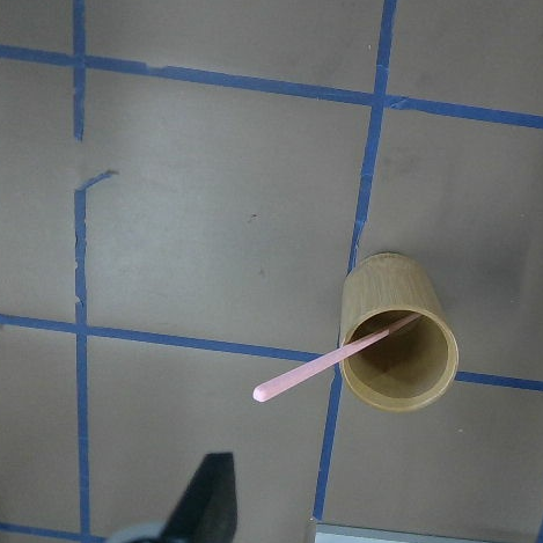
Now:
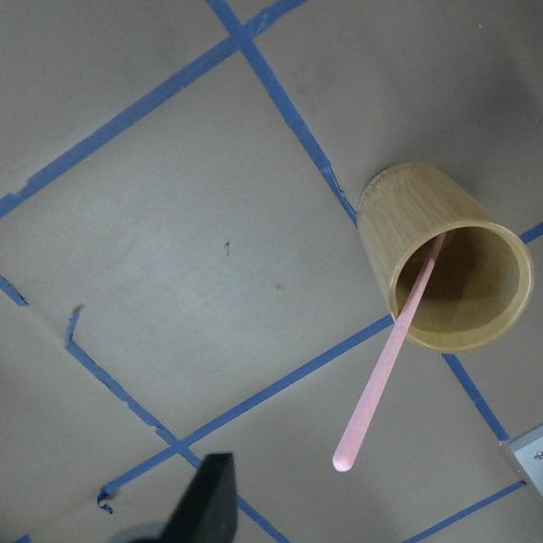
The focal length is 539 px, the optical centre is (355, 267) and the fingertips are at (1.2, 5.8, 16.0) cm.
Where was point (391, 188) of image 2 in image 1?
[395, 266]
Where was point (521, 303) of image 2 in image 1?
[427, 399]
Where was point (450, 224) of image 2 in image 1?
[427, 311]
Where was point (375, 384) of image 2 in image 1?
[301, 373]
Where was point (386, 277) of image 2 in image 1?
[358, 313]
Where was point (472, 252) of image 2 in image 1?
[412, 350]
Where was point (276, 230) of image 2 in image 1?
[293, 234]
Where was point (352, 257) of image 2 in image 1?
[326, 293]
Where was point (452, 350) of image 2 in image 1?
[359, 396]
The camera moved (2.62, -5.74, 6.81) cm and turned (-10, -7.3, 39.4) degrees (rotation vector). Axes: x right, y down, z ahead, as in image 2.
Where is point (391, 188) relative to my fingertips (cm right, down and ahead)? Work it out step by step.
Match in image 1: (395, 266)
Lens distortion: small
Without the rotation = (395, 266) rotated by (10, 7.3, -39.4) degrees = (419, 128)
Parallax in y = 128 - 188 = -60 px
Pixels from centre = 128 - 267 = -139 px
Depth = (focal length * move down - pixels from centre * move ahead) / parallax = (539 * (-5.74) - (-139) * 6.81) / (-60) = (-3093.86 - (-946.59)) / (-60) = -2147.27 / (-60) = 35.8 cm
Right of the camera = (x - centre x) * depth / focal length = (391 - 355) * 35.8 / 539 = 2.4 cm
Down from the camera = (y - centre y) * depth / focal length = (188 - 267) * 35.8 / 539 = -5.2 cm
From the fingertips = (right, down, depth) - fingertips = (2.4, -5.2, 35.8) - (1.2, 5.8, 16.0) = (1.2, -11.0, 19.8) cm
Between the fingers? no
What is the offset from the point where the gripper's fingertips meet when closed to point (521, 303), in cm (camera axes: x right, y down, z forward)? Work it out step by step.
Match in image 1: (427, 399)
Lens distortion: small
Without the rotation = (427, 399) rotated by (10, 7.3, -39.4) degrees = (529, 213)
Parallax in y = 213 - 303 = -90 px
Pixels from centre = 213 - 267 = -54 px
Depth = (focal length * move down - pixels from centre * move ahead) / parallax = (539 * (-5.74) - (-54) * 6.81) / (-90) = (-3093.86 - (-367.74)) / (-90) = -2726.12 / (-90) = 30.3 cm
Right of the camera = (x - centre x) * depth / focal length = (521 - 355) * 30.3 / 539 = 9.3 cm
Down from the camera = (y - centre y) * depth / focal length = (303 - 267) * 30.3 / 539 = 2.0 cm
From the fingertips = (right, down, depth) - fingertips = (9.3, 2.0, 30.3) - (1.2, 5.8, 16.0) = (8.1, -3.8, 14.3) cm
Between the fingers? no
